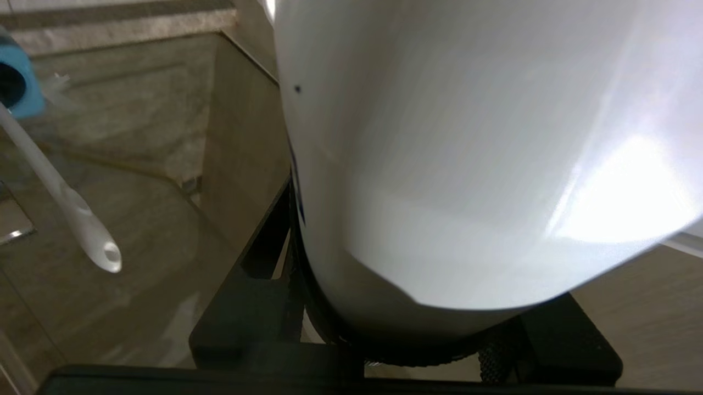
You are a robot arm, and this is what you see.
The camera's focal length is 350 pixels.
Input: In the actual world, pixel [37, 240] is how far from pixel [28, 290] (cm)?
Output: 6.1
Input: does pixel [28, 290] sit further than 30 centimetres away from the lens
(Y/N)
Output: Y
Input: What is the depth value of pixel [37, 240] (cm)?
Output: 42.0
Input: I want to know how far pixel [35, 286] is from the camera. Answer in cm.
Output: 39.7
